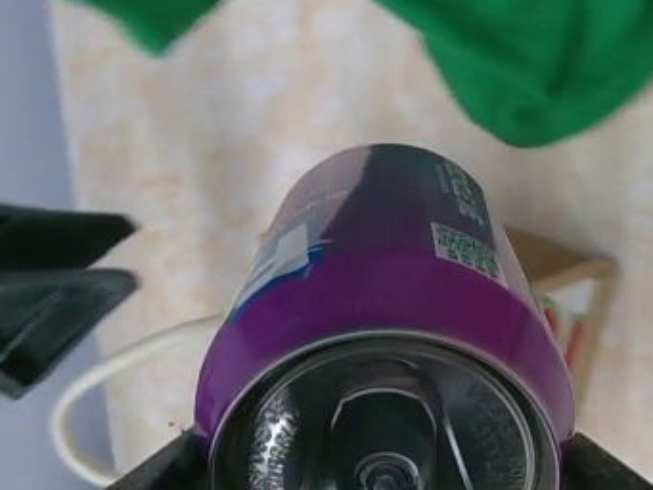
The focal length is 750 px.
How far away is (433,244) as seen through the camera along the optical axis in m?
0.123

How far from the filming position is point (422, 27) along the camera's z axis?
394 mm

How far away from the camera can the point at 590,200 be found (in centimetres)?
43.2

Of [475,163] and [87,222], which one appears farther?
[475,163]

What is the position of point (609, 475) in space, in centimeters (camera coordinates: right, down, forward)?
(4.3, 3.5, 10.6)

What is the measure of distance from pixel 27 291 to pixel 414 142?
0.867ft

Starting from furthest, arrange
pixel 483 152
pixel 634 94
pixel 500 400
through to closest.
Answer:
pixel 483 152
pixel 634 94
pixel 500 400

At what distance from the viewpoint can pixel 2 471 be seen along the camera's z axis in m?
0.850

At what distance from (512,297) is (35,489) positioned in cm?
88.3

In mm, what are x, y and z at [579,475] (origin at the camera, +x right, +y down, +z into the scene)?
(40, 37, 114)

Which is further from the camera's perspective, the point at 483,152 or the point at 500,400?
the point at 483,152

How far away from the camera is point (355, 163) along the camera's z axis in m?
0.170

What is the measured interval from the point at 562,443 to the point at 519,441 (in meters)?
0.010

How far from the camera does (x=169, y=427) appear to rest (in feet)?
2.570

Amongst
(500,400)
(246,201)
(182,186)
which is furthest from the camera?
(182,186)

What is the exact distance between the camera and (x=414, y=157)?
16.9 centimetres

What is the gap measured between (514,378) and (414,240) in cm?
2.9

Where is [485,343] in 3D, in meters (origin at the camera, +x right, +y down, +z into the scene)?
(0.023, 0.014, 0.108)

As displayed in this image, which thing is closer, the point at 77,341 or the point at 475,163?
the point at 77,341

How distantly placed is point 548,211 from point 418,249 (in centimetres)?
35.4

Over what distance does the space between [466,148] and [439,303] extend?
0.393 m

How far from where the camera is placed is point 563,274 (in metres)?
0.400

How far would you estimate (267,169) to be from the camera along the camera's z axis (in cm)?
62.7
